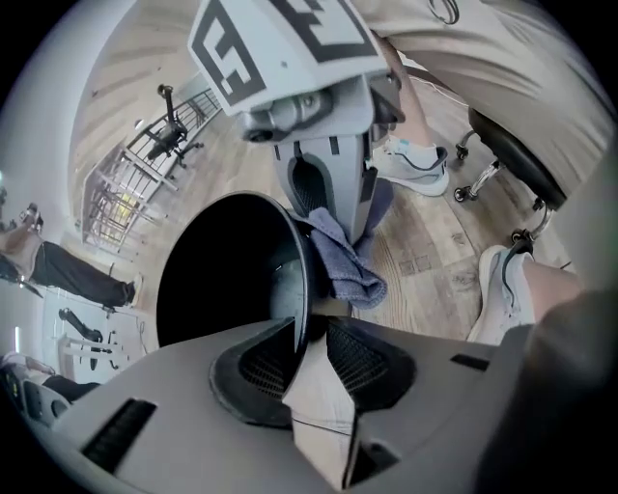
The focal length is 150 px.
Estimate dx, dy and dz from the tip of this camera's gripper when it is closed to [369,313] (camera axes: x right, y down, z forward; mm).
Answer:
(114, 84, 164)

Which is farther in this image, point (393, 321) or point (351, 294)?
point (393, 321)

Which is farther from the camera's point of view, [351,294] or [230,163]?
[230,163]

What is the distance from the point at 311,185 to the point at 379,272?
246 mm

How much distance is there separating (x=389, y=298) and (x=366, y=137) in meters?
0.294

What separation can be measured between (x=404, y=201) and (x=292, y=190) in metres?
0.330

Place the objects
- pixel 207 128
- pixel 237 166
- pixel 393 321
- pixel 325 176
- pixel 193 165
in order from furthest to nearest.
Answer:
pixel 207 128
pixel 193 165
pixel 237 166
pixel 393 321
pixel 325 176

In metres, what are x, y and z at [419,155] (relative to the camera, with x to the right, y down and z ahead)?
(0.240, -0.200, 0.244)

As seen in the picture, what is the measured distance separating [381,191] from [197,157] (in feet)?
6.828

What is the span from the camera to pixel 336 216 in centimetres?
11.6

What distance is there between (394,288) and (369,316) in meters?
0.080

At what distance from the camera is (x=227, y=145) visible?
1.007m

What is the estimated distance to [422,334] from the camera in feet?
0.724

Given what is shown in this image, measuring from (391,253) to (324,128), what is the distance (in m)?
0.298

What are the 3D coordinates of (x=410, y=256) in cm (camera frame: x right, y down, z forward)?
(22.1, 2.0, 28.3)

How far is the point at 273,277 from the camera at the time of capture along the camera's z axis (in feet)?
0.740

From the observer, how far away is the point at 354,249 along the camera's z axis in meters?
0.136

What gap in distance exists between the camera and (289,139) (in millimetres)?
97

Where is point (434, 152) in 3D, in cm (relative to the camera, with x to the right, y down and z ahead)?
(27.3, -20.8, 23.0)

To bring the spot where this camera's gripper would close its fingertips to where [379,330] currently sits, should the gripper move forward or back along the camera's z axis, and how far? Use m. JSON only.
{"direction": "back", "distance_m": 0.041}

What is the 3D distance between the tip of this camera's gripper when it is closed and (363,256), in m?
0.068

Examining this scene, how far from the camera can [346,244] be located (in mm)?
116

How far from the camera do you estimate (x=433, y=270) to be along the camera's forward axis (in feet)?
0.837

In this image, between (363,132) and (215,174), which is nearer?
(363,132)

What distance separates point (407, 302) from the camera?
254mm

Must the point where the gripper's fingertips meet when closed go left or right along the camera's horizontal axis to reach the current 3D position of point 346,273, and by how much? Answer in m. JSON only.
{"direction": "right", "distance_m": 0.021}

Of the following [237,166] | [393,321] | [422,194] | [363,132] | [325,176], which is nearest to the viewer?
[363,132]
